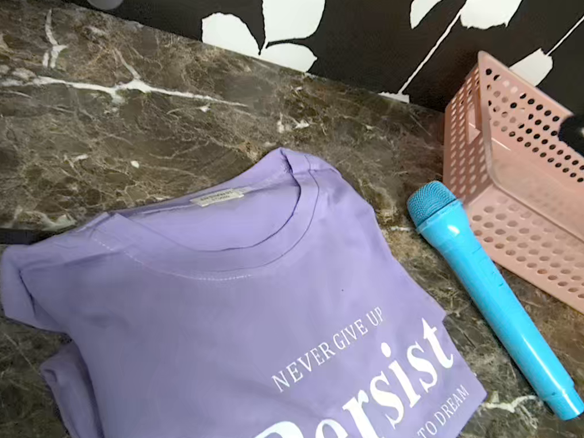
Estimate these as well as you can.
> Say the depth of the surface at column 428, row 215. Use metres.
0.374 m.
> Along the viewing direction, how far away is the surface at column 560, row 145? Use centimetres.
55.5 cm.
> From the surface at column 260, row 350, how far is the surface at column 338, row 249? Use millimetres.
116 mm.
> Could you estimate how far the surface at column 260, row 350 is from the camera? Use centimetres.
25.3 cm.
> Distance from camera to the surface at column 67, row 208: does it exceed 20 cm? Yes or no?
Yes.
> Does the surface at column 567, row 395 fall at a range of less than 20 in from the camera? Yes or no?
Yes.
